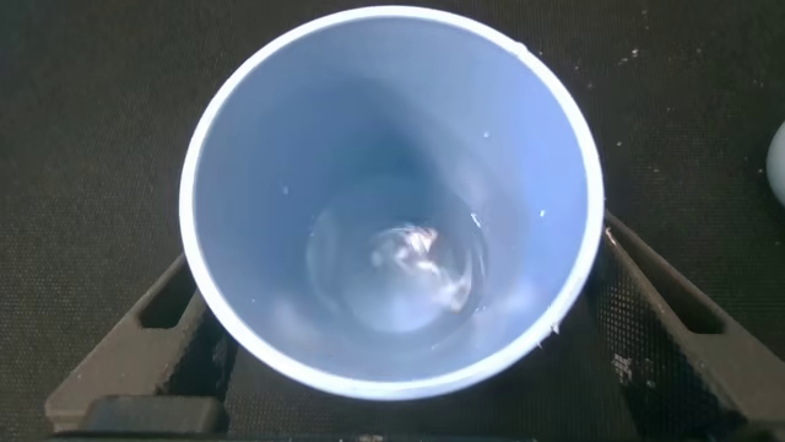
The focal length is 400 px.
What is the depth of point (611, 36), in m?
0.203
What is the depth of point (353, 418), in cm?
15.4
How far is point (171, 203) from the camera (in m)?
0.185
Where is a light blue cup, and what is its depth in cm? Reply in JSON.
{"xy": [390, 188], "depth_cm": 14.6}
